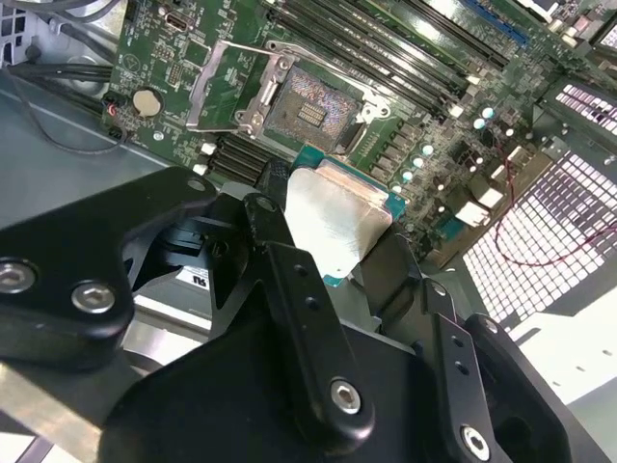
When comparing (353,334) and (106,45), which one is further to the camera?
(106,45)

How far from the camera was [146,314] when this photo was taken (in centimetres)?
20.6

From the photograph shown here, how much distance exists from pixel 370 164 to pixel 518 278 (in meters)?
0.137

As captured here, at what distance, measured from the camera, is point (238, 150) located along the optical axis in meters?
0.308

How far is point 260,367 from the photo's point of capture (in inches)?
2.66

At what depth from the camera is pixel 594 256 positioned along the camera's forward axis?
217 millimetres

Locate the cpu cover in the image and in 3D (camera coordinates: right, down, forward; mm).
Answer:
(231,121), at (-58, -84, 296)

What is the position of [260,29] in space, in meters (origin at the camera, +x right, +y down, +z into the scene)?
(-0.031, -0.136, 0.259)

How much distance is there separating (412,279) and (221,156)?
0.224m

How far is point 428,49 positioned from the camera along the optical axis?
261 millimetres

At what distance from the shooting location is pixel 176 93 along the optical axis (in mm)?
285

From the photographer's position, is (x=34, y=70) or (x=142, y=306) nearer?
(x=142, y=306)

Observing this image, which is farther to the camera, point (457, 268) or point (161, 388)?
point (457, 268)

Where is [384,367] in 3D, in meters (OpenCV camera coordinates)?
(0.017, 0.030, 0.083)

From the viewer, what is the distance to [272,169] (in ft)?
0.441

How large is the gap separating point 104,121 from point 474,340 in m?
0.304

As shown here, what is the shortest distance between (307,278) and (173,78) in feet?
0.820

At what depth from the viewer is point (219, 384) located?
6.2 centimetres
